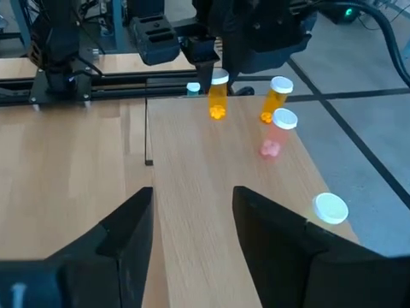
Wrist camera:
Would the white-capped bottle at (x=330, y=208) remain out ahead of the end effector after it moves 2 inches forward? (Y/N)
Y.
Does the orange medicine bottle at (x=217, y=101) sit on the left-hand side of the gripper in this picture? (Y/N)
N.
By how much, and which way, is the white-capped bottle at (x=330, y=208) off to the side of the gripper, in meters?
right: 0.118
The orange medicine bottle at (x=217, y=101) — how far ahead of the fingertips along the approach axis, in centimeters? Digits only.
24.1
